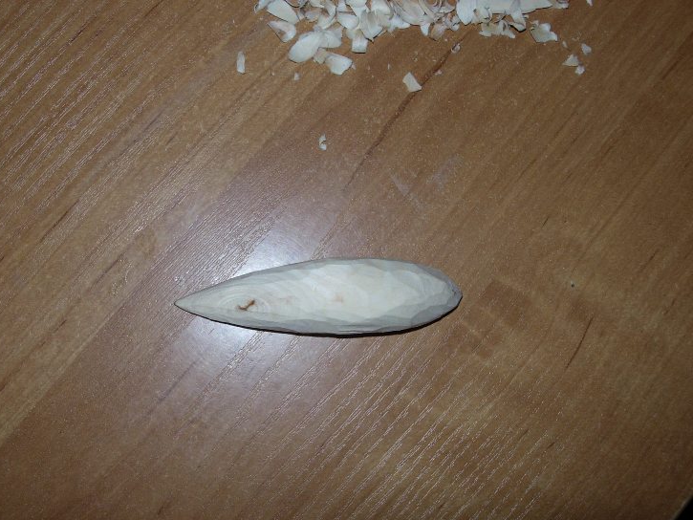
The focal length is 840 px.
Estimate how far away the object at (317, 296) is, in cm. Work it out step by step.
Edge pixels: (174, 305), (461, 292)
Physical size ≈ 12.0 cm
Apparent size = √((461 − 174)² + (305 − 292)²) = 287 px
Depth = focal length × physical size ÷ apparent size = 840 × 12.0 ÷ 287 = 35.1 cm
